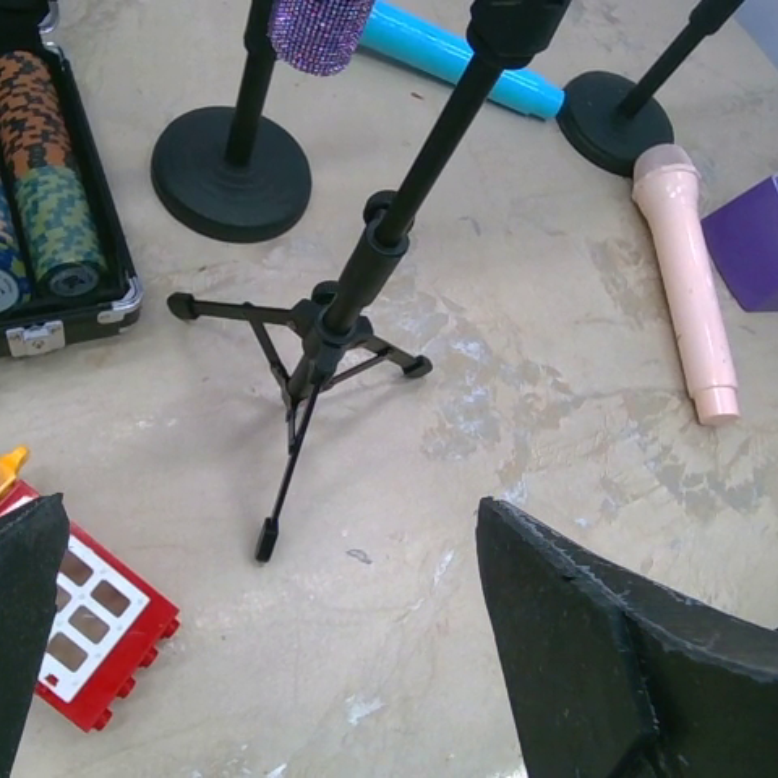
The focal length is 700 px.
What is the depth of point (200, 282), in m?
0.441
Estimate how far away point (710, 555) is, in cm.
45.2
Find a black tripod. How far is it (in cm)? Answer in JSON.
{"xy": [329, 312], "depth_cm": 32.1}
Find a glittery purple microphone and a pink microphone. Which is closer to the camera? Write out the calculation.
Glittery purple microphone: at (305, 47), depth ~ 28.2 cm
Pink microphone: at (663, 170), depth ~ 54.6 cm
Comparison: 28.2 < 54.6
Answer: glittery purple microphone
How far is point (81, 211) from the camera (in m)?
0.389
